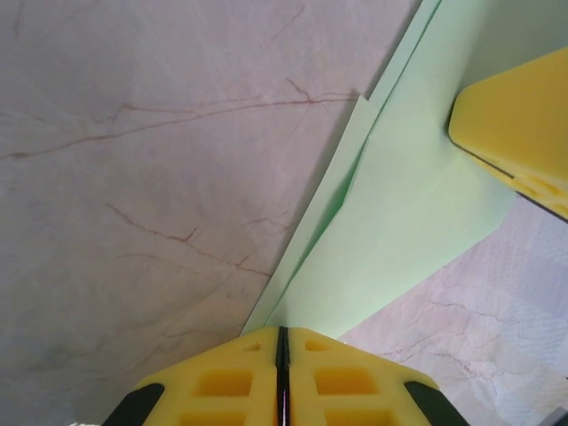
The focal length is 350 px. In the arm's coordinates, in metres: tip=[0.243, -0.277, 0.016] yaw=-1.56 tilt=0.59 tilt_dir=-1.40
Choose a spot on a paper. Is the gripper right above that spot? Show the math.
Paper: pixel (391, 240)
Spot straight below the gripper: (278, 342)
Error right in the image ≈ 0.040 m
Error up in the image ≈ 0.021 m
Image right, in the arm's axes = (cos(yaw), sin(yaw)) = (cos(-1.56), sin(-1.56)) = (0.011, -1.000)
Image up, in the arm's axes = (-sin(yaw), cos(yaw)) = (1.000, 0.011)
Move = error right × image right + error up × image up = 0.040 × (0.011, -1.000) + 0.021 × (1.000, 0.011) = (0.021, -0.040) m
New position = tip + move = (0.243, -0.277) + (0.021, -0.040) = (0.264, -0.317) m
Length of the move = √(0.021² + (-0.040)²) = 0.045 m
Lined up (within 0.02 m)? 0.045 ≥ 0.02, so no
